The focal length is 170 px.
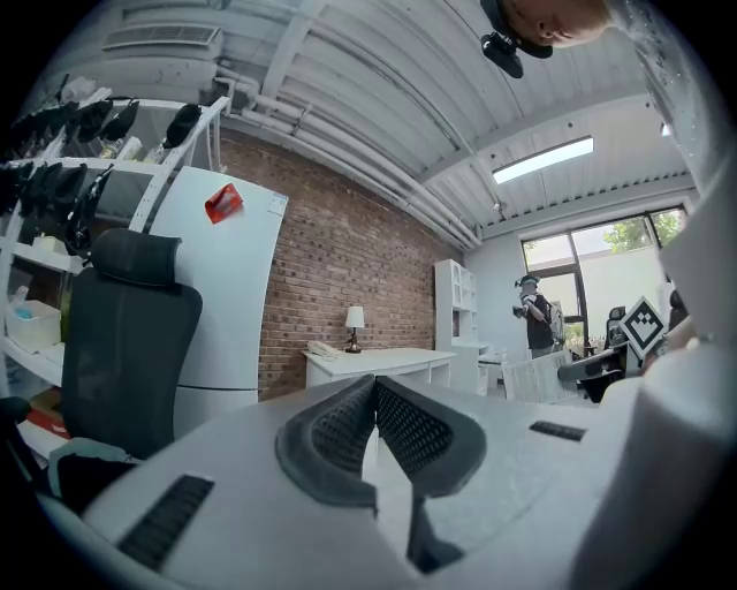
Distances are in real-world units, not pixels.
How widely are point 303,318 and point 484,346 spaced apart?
2.00m

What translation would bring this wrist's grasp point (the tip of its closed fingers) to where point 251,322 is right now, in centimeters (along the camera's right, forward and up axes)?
(-44.6, 45.3, -5.4)

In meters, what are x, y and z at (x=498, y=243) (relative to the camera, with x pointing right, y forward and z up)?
(2.346, 2.724, 0.912)

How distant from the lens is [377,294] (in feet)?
5.72

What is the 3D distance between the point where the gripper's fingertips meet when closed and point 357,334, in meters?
1.48

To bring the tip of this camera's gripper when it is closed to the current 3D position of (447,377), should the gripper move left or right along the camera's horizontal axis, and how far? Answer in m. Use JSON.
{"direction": "right", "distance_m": 0.684}

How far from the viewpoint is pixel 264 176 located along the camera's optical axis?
1.14 meters

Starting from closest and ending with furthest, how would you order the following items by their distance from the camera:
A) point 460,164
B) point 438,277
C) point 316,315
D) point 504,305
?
1. point 316,315
2. point 460,164
3. point 438,277
4. point 504,305

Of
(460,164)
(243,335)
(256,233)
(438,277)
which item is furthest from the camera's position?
(438,277)

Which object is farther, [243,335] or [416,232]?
[416,232]

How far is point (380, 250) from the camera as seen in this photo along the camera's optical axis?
1841 mm

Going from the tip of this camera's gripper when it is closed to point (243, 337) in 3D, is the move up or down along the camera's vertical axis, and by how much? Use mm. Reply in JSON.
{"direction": "down", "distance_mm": 106}

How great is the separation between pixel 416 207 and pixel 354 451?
245.0 cm

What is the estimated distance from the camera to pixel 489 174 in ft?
5.68

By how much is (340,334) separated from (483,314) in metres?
2.57

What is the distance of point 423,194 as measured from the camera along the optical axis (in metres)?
1.82

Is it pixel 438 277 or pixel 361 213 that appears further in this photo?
pixel 438 277

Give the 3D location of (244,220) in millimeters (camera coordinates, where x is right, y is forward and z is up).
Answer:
(-498, 570, 287)

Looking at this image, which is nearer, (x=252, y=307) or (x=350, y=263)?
(x=252, y=307)

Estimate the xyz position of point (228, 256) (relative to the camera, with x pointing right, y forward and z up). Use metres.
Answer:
(-0.522, 0.528, 0.135)

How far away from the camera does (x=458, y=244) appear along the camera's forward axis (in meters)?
3.04

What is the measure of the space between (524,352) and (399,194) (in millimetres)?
2978

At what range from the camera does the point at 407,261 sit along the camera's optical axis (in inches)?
82.66

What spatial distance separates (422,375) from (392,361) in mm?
399

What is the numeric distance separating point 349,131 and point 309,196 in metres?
0.86

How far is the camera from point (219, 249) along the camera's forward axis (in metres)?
0.51

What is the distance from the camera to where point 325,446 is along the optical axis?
62 millimetres
